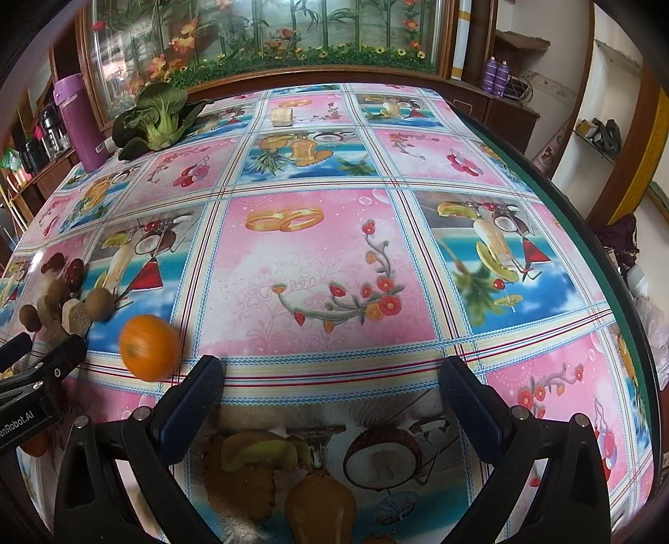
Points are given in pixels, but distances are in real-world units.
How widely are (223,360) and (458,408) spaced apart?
0.107 metres

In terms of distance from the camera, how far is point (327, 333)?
0.123 metres

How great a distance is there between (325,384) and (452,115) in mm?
451

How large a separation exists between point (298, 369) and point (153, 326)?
2.81 inches

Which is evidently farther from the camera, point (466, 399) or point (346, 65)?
point (346, 65)

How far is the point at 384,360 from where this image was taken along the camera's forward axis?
115mm

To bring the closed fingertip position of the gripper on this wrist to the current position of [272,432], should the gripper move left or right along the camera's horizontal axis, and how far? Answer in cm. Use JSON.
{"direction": "left", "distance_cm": 2.6}

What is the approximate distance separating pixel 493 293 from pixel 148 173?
1.194 feet

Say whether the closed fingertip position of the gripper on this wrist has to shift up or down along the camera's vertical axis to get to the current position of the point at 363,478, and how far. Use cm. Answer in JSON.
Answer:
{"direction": "down", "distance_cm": 4.3}

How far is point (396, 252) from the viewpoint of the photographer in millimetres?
154

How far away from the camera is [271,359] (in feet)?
0.375

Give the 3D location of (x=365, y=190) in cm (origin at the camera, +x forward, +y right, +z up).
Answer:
(19.2, 2.6, 7.2)

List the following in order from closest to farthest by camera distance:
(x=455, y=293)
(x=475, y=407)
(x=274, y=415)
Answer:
1. (x=475, y=407)
2. (x=274, y=415)
3. (x=455, y=293)

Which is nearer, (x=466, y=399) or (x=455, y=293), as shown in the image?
(x=466, y=399)

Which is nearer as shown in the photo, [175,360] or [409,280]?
[175,360]

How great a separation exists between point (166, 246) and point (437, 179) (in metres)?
0.233

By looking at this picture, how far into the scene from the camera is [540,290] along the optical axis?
0.450 ft

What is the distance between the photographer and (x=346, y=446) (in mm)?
91

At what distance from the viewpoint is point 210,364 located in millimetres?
97

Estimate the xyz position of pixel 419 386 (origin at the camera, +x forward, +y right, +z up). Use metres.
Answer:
(0.106, 0.040, -0.047)

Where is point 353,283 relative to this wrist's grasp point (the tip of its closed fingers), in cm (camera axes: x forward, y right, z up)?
(1.1, 1.1, 3.6)

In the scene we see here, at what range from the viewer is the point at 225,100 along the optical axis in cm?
37.0

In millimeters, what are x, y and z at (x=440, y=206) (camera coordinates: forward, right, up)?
(184, 86, 61)

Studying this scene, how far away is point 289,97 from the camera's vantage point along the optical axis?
0.348 metres

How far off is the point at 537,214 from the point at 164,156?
449 mm

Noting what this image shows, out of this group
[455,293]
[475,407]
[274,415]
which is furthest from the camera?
[455,293]

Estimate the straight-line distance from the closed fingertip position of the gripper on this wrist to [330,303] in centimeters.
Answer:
2.6
